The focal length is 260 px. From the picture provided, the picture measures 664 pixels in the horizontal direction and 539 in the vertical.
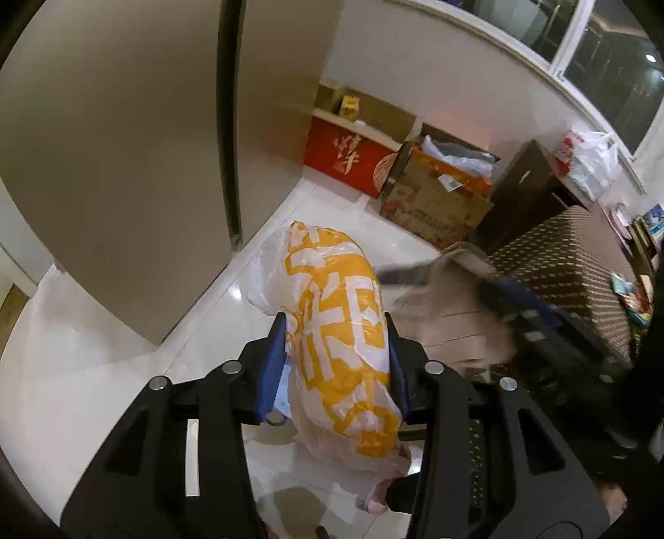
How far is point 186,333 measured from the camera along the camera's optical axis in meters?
0.671

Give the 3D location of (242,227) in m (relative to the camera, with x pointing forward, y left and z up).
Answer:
(0.791, 0.302, 0.093)

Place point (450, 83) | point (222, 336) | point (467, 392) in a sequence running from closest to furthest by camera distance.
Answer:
point (467, 392), point (222, 336), point (450, 83)

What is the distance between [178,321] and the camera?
25.51 inches

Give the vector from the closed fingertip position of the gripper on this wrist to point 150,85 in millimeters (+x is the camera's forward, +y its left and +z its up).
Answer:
(103, 269, 282)

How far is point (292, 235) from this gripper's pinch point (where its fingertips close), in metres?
0.051

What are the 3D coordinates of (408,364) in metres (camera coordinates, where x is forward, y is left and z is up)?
(0.080, -0.025, -0.038)

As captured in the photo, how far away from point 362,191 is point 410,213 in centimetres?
26.6

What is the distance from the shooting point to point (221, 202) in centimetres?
61.1

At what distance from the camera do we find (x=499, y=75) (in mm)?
687

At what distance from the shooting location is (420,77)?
0.868 meters

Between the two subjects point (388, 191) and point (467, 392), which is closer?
point (467, 392)

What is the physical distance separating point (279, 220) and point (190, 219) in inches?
19.58

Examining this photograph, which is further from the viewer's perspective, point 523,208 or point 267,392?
point 523,208

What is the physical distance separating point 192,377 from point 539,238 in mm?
864

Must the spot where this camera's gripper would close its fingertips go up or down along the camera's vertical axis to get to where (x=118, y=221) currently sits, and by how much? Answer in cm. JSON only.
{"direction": "up", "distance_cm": 9.3}

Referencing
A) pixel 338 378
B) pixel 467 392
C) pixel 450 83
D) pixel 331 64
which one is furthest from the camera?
pixel 331 64

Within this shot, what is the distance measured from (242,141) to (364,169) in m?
0.667

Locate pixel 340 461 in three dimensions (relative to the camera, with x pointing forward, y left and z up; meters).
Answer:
(0.079, -0.002, -0.084)

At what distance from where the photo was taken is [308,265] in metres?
0.119

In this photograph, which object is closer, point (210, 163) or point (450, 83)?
point (210, 163)

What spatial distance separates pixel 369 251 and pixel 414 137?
53.1 cm

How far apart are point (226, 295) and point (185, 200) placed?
40.0 cm

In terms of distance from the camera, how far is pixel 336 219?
1.071m

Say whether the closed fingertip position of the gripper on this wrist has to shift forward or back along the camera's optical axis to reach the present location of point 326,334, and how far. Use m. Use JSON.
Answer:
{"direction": "back", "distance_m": 0.039}

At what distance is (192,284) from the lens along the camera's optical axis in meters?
0.649

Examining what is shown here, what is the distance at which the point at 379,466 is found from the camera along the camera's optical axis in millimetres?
75
